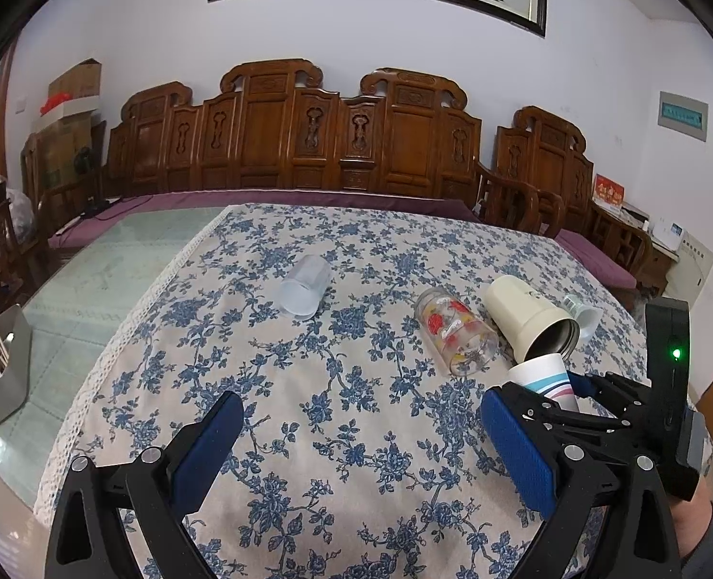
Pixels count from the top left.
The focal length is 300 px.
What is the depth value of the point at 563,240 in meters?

1.11 m

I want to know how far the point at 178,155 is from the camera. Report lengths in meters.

1.24 m

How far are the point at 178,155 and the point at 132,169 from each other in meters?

0.35 m

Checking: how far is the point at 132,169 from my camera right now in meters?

1.24 m

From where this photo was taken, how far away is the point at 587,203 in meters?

1.31 m

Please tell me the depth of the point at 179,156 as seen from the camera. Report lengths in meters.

1.24 m

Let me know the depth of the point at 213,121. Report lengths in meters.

1.20 m

